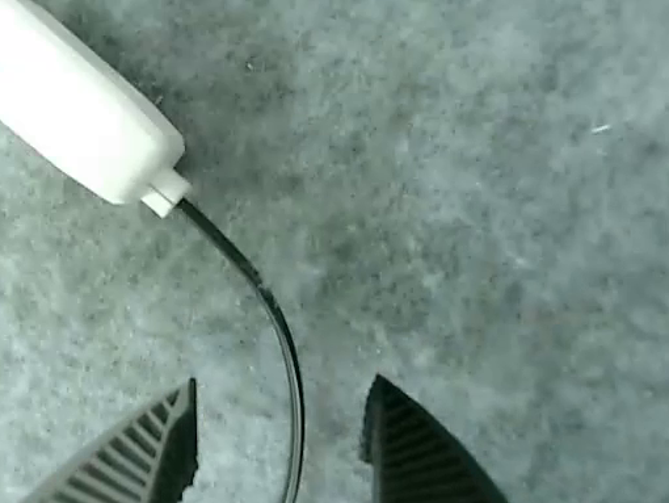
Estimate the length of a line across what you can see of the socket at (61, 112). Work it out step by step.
Physical span ≈ 2.5 cm
Opposite edges: (32, 147), (104, 61)
Apparent span = √((104 - 32)² + (147 - 61)²) = 112 px
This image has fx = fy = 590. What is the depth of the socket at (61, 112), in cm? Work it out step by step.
Distance from the camera = focal length × physical span / apparent span = 590 × 2.5 / 112 = 13.2 cm
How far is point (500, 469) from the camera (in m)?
0.150
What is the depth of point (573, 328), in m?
0.141
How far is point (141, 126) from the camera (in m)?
0.127
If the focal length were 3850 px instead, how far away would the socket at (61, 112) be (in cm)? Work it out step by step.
Distance from the camera = focal length × physical span / apparent span = 3850 × 2.5 / 112 = 85.9 cm
